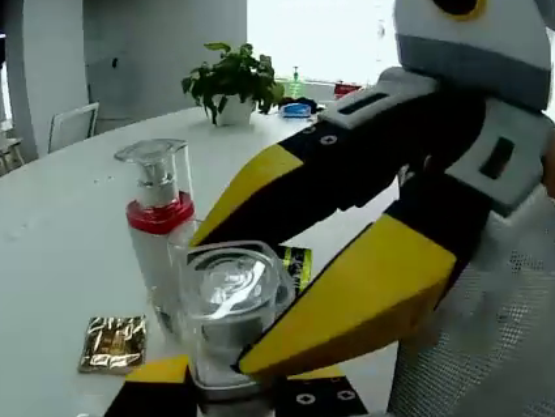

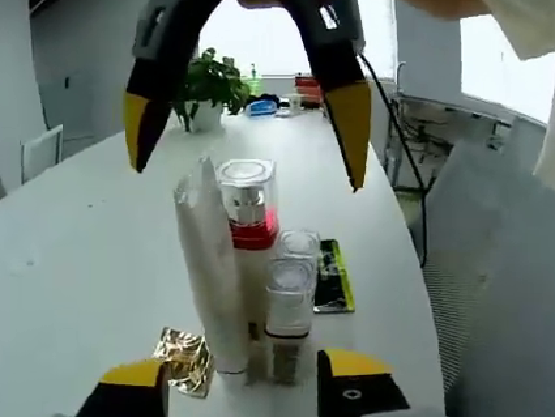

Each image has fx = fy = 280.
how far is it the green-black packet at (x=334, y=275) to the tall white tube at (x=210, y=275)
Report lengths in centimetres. Roughly 22.2 cm
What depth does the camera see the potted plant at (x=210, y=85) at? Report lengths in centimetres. Roughly 89.9 cm
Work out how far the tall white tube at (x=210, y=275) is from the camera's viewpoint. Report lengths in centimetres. Roughly 12.5 cm
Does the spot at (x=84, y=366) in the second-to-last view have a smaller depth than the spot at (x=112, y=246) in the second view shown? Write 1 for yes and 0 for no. 1
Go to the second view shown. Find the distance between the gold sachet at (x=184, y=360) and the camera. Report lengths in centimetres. Roughly 21.6 cm
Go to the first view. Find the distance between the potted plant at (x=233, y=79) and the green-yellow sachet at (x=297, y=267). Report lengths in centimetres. Roughly 80.9 cm
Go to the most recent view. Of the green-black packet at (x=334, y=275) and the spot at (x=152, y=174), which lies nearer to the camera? The green-black packet at (x=334, y=275)
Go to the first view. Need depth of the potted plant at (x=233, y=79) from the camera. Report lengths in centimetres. Roughly 89.8 cm
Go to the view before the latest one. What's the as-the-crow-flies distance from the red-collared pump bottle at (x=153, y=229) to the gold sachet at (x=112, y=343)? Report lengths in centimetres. Roughly 13.8 cm
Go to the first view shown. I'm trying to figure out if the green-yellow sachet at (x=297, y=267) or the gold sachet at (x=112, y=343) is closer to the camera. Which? The gold sachet
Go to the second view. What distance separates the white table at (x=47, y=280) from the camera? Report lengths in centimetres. Roughly 29.4 cm
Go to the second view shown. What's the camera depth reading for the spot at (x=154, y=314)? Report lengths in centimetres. Roughly 26.4 cm
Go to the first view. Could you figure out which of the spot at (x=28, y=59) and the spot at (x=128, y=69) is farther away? The spot at (x=128, y=69)
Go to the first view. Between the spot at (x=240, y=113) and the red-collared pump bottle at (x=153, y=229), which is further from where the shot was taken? The spot at (x=240, y=113)
